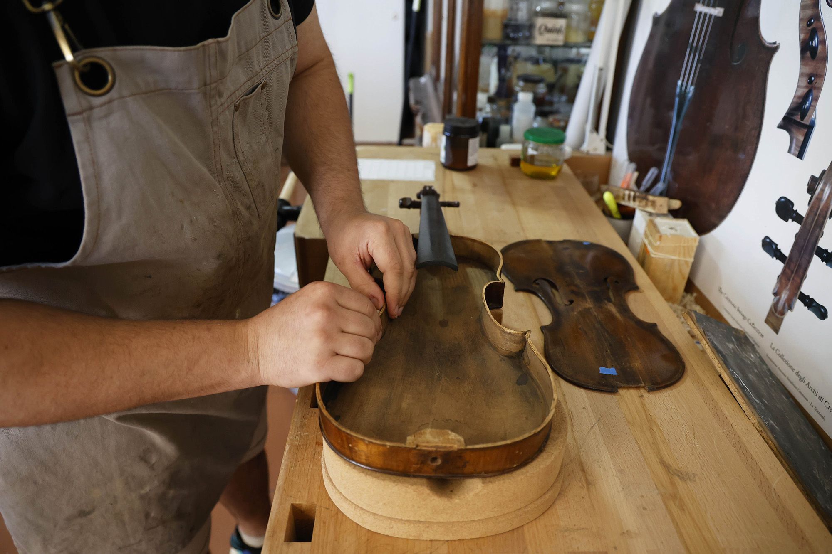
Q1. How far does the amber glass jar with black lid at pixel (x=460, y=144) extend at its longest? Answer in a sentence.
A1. Lengthwise, the amber glass jar with black lid at pixel (x=460, y=144) comes in at around 96 mm.

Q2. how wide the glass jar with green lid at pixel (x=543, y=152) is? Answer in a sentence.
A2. The glass jar with green lid at pixel (x=543, y=152) measures 80 mm across.

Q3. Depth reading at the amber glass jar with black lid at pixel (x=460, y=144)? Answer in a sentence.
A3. The amber glass jar with black lid at pixel (x=460, y=144) sits 1179 mm from the camera.

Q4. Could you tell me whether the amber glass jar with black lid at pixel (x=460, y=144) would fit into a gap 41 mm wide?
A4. No

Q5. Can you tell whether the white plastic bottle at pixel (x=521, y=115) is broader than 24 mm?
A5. Yes

